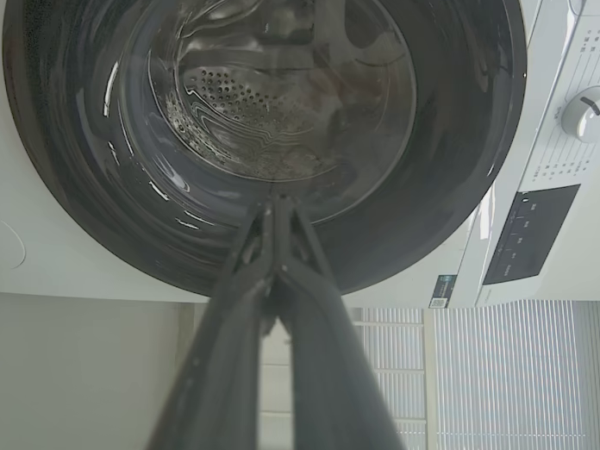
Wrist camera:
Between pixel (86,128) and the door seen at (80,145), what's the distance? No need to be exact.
2 cm

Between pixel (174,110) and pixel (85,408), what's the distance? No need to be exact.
87 cm

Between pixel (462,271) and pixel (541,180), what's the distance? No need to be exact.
16 cm

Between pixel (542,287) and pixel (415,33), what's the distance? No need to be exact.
45 cm

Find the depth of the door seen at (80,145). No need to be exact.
43 cm

